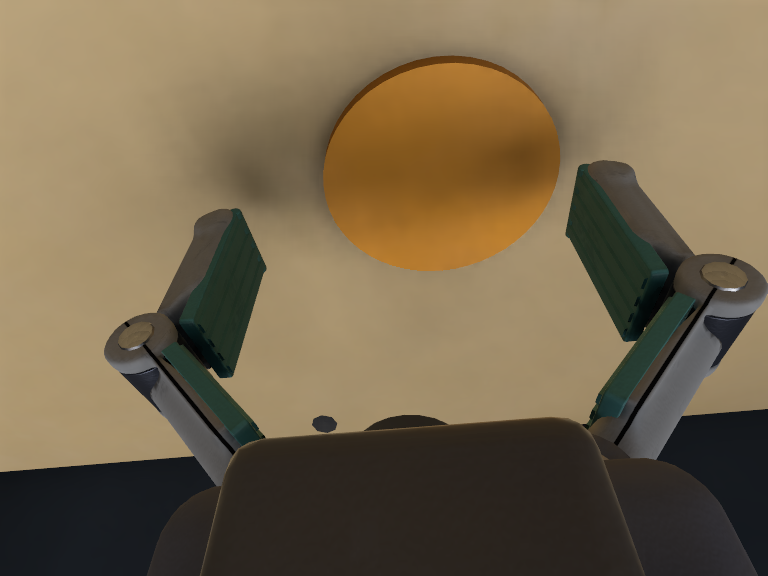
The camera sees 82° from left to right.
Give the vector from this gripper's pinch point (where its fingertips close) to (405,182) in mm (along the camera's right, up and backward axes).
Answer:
(0, 15, -16)

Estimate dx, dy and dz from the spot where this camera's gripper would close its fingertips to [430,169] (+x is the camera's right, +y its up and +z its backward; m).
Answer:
(0.008, 0.018, -0.012)

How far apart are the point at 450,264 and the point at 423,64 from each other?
0.253 feet

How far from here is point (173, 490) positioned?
74.5 centimetres

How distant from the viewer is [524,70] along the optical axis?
5.14 inches

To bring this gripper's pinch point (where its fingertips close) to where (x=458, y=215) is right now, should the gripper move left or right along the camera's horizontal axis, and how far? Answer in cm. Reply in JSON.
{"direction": "right", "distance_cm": 2.0}

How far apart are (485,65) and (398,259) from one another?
7.6 centimetres

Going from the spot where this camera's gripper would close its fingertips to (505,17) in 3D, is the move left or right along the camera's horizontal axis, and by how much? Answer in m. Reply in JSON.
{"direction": "right", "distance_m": 0.026}

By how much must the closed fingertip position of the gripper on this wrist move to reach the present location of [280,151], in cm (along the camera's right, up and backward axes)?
(-4.2, 2.5, -1.3)

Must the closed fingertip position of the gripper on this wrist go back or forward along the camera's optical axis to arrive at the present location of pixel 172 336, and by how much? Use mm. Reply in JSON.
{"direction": "back", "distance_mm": 37}

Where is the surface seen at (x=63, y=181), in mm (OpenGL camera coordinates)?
(-112, 37, -154)

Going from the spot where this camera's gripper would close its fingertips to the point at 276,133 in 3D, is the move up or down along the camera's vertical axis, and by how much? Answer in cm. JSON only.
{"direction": "up", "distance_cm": 2.9}

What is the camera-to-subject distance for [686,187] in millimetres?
161

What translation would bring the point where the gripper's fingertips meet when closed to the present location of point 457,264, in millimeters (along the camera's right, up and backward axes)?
(23, -12, -43)

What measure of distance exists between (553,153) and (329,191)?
75mm

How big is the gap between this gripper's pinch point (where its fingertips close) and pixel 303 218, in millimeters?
50

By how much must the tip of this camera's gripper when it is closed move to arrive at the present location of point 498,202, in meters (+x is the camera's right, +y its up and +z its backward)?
(0.034, 0.009, -0.022)

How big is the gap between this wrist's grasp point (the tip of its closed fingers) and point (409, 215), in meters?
0.026

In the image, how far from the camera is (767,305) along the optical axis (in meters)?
0.208

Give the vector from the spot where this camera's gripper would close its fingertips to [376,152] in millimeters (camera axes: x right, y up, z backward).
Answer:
(-10, 23, -7)
